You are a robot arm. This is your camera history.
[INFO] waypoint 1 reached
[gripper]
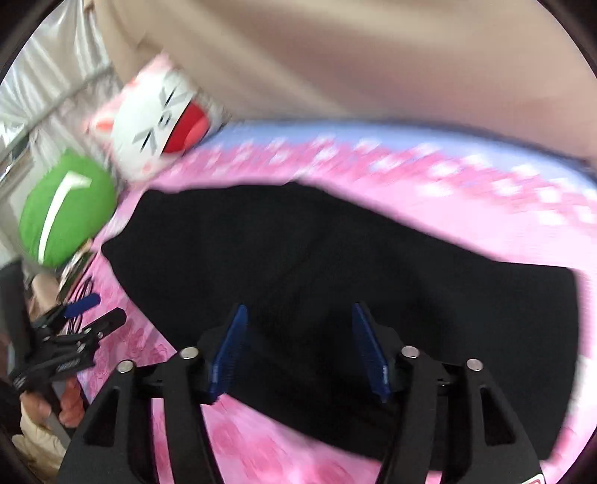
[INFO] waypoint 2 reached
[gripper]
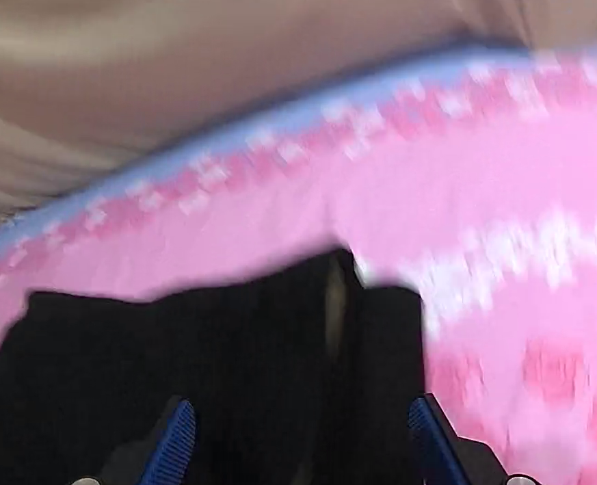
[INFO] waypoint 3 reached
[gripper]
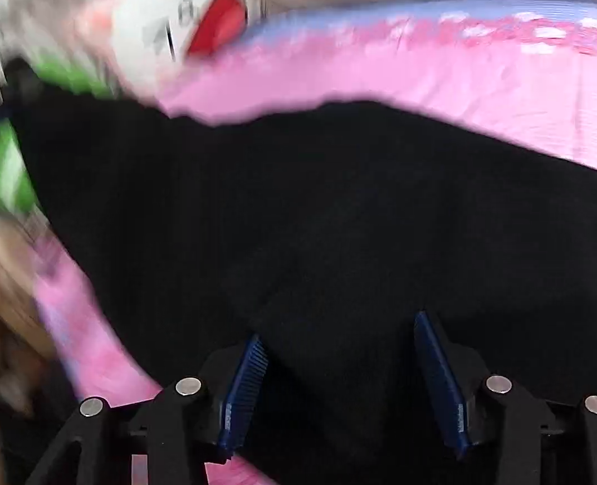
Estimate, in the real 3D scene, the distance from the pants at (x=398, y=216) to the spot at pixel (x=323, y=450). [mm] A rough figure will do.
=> 108mm.
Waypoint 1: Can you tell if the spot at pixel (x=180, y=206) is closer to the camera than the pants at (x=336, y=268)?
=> Nope.
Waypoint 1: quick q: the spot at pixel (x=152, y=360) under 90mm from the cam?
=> Nope.
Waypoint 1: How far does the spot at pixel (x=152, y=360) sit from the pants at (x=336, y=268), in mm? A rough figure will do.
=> 195mm.
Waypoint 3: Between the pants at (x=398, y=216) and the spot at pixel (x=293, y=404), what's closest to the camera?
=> The spot at pixel (x=293, y=404).
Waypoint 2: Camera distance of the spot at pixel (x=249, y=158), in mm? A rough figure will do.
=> 530mm.
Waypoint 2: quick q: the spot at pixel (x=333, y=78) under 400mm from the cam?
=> Nope.
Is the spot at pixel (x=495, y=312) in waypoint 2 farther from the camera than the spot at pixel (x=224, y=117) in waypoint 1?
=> Nope.
